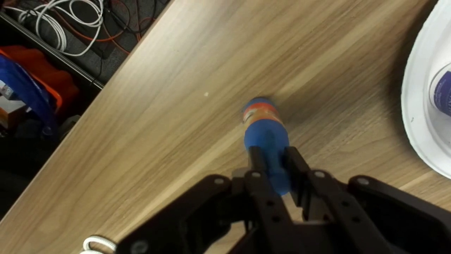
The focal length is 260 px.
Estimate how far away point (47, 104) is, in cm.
108.9
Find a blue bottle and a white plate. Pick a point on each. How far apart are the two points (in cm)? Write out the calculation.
Blue bottle: pixel (266, 136), depth: about 17.8 cm
White plate: pixel (412, 106), depth: about 20.7 cm
Gap in the image plane: about 12.3 cm
Depth gap = 20.7 - 17.8 = 2.9 cm
Distance = sqrt(gap in the image plane^2 + depth gap^2) = sqrt(12.3^2 + 2.9^2) = 12.6 cm
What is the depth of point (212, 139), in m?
0.27
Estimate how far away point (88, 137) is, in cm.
28.3
